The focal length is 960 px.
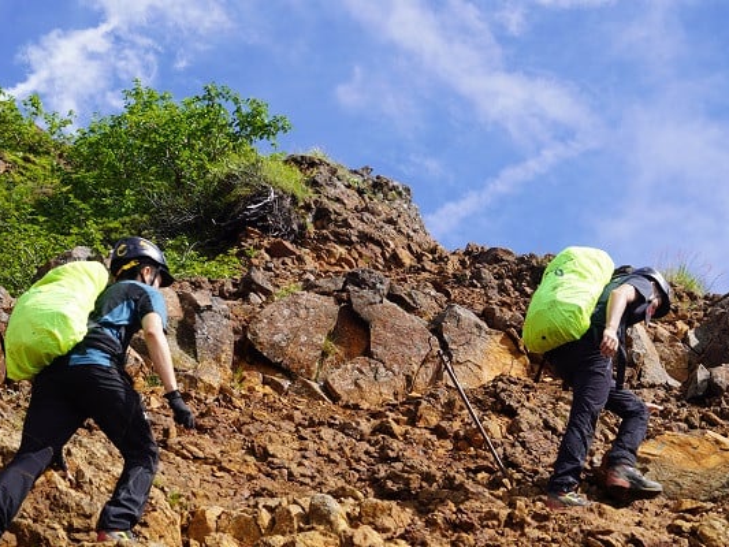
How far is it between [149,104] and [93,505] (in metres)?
15.0

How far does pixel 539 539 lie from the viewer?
5386mm

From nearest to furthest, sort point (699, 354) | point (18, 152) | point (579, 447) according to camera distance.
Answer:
1. point (579, 447)
2. point (699, 354)
3. point (18, 152)

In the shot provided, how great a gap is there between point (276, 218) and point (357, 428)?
703 cm

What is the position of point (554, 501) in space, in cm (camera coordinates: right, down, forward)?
(116, 139, 583)

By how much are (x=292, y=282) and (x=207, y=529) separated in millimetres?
6284

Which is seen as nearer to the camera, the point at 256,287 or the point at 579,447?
the point at 579,447

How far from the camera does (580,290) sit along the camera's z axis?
621 cm

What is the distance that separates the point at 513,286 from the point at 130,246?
764 centimetres

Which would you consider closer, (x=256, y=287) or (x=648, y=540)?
(x=648, y=540)

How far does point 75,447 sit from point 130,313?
1089mm

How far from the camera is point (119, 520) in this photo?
4690 mm

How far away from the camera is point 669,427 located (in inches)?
307

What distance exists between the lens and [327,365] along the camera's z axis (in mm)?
9075

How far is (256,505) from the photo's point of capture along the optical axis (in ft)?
18.7

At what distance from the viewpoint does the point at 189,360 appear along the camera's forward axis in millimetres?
8538

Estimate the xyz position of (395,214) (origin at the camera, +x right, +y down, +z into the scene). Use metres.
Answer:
(0.54, -1.02, 16.48)

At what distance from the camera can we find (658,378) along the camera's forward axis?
9352 millimetres

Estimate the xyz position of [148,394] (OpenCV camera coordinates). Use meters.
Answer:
(-1.73, 0.97, 7.62)

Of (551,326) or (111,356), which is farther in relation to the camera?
(551,326)

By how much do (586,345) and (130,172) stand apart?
40.4ft

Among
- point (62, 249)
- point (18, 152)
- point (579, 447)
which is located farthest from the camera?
point (18, 152)

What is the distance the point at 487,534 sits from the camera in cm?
545
